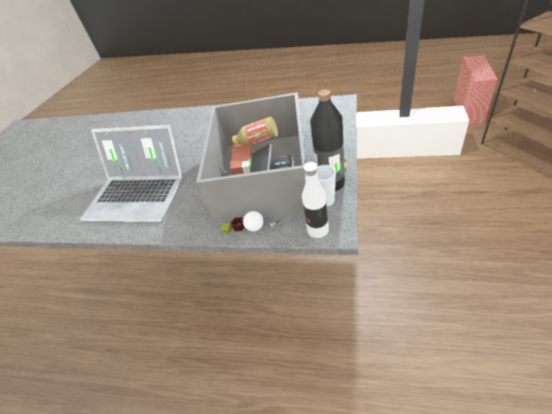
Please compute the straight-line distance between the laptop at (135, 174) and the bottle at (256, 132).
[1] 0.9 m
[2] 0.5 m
[2] 0.5 m

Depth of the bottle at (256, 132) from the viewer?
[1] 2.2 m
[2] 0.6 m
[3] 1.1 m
[3] 1.1 m

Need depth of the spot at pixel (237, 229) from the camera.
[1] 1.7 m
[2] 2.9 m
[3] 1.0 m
[3] 1.0 m

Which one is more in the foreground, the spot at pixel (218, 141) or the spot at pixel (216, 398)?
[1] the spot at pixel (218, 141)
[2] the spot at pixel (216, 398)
[1] the spot at pixel (218, 141)

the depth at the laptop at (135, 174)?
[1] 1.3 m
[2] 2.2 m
[1] 1.3 m

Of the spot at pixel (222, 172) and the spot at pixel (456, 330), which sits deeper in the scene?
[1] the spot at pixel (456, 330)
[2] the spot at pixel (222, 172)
[1] the spot at pixel (456, 330)

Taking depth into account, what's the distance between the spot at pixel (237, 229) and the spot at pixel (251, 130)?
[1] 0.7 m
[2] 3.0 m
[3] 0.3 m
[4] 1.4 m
[3] 0.3 m

